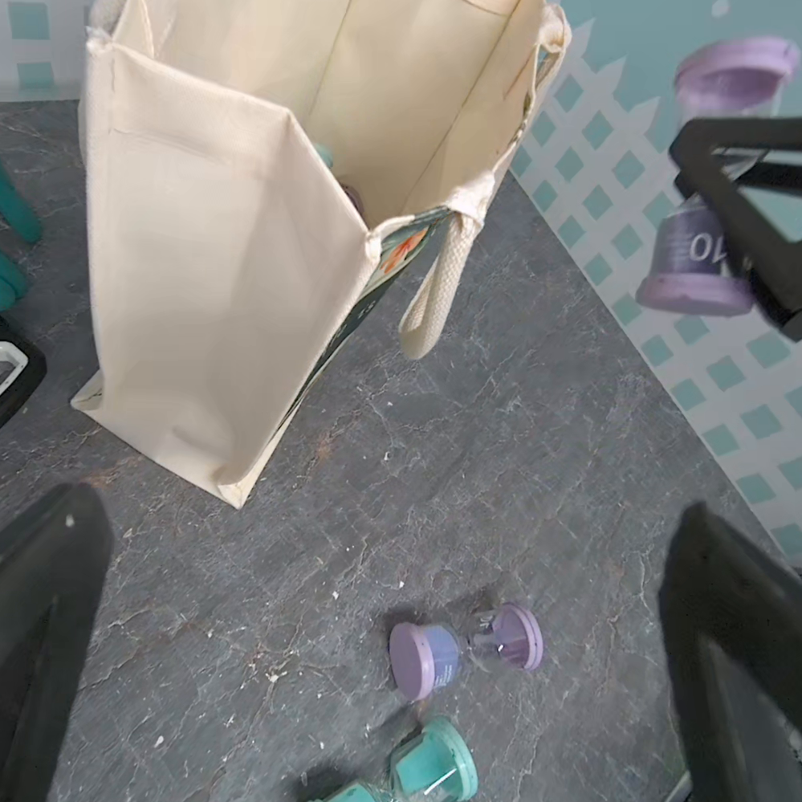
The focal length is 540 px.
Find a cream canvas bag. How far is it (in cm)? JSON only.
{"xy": [378, 41], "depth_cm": 36.4}
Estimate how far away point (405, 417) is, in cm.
46.8
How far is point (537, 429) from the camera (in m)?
0.526
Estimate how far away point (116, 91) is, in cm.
17.1
